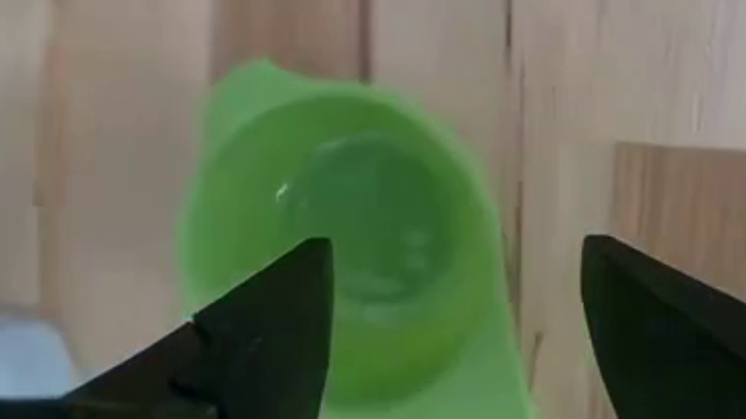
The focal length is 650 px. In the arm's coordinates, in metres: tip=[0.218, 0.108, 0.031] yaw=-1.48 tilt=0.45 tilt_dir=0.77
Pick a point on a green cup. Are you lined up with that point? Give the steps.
Green cup: at (331, 163)
Going straight down, the gripper lands at: (500, 232)
Gap right in the picture ~ -0.038 m
Gap up in the picture ~ 0.015 m
Picture right, in the arm's axes = (cos(yaw), sin(yaw)) = (cos(-1.48), sin(-1.48)) = (0.091, -0.996)
Picture up, in the arm's axes = (-sin(yaw), cos(yaw)) = (0.996, 0.091)
Move = gap right * picture right + gap up * picture up = -0.038 * (0.091, -0.996) + 0.015 * (0.996, 0.091) = (0.011, 0.039) m
Goal = tip + move = (0.218, 0.108) + (0.011, 0.039) = (0.229, 0.147) m
Length of the move = sqrt(0.011**2 + 0.039**2) = 0.041 m
Lined up (within 0.02 m)? 0.041 >= 0.02, so no
